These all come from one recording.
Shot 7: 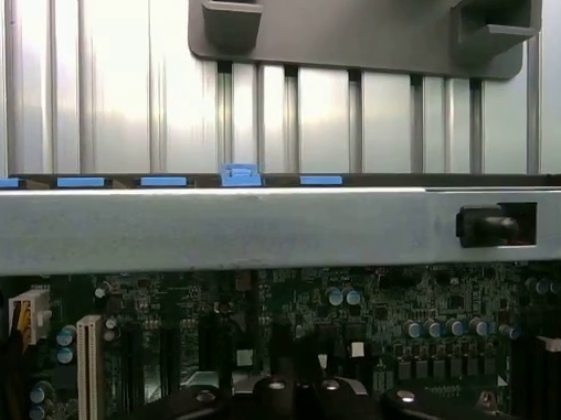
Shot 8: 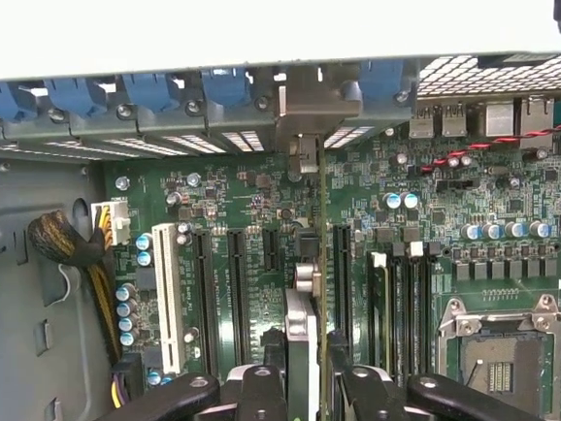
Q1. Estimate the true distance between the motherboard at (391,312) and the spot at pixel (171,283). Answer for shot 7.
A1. The distance is about 12.6 centimeters.

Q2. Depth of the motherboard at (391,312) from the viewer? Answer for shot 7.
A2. 25.2 centimeters, roughly.

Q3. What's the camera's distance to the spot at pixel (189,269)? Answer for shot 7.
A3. Looks like 8.9 centimeters.

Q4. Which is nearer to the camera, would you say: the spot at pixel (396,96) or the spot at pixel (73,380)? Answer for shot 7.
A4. The spot at pixel (73,380) is nearer.

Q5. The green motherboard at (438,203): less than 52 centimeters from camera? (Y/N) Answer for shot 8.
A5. Y

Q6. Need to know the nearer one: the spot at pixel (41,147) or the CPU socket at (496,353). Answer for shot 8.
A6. That's the spot at pixel (41,147).

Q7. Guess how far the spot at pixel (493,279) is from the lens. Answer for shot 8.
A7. Somewhere near 22.2 centimeters.

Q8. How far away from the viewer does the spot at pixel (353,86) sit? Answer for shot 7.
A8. Around 27.2 centimeters.

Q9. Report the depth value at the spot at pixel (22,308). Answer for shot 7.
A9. The spot at pixel (22,308) sits about 20.0 centimeters away.

